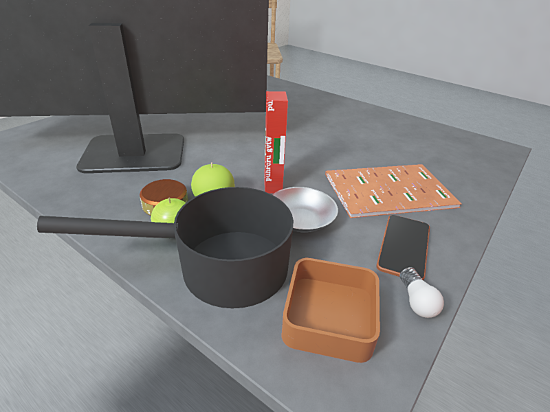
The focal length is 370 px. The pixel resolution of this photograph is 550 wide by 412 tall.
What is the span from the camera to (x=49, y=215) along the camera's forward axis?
2.227 ft

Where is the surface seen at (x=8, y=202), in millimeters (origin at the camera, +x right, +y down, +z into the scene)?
(-1241, -14, 1744)

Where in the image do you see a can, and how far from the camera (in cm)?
(161, 193), 68.7 cm

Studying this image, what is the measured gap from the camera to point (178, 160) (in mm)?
838

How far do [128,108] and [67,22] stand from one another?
0.597 feet

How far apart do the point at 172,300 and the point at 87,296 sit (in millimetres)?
959

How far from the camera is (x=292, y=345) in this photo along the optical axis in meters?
0.476

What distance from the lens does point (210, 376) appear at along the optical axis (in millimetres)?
1102

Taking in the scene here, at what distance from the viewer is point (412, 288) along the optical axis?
0.529m

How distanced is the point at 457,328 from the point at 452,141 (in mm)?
669

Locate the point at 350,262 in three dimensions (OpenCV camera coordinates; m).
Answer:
(0.123, 0.092, 0.610)

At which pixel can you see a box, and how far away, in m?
[275, 140], 0.692 m

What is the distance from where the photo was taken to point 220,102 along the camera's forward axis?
0.828 m

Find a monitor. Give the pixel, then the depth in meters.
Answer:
[132, 68], 0.760 meters

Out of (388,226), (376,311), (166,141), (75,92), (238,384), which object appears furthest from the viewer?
(238,384)

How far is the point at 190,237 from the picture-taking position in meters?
0.597

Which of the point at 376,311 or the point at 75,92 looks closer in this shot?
the point at 376,311

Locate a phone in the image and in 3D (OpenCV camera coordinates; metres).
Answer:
(403,246), at (0.218, 0.069, 0.634)

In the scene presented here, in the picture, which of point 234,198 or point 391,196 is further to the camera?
point 391,196

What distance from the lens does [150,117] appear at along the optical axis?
104.7cm

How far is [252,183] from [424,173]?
0.383 metres
